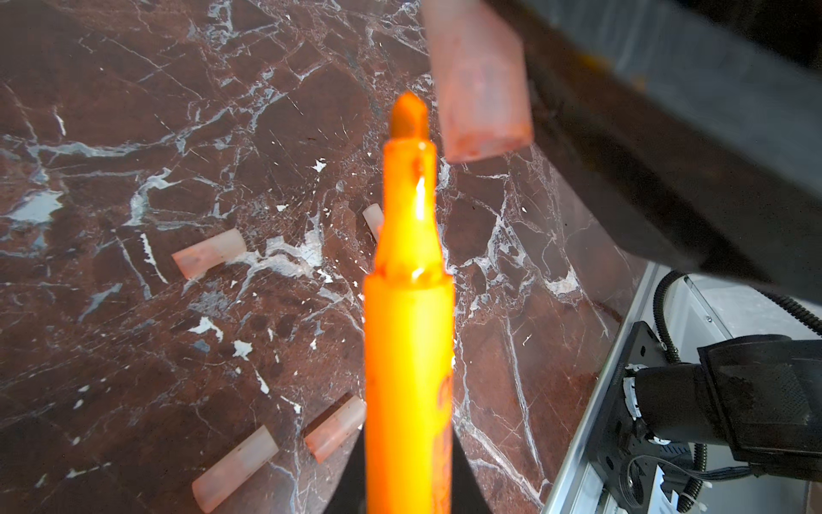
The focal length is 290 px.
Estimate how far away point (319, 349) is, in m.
0.190
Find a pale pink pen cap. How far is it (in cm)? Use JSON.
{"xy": [218, 482], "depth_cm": 13.9}
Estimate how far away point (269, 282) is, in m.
0.191
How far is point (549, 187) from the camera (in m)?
0.399
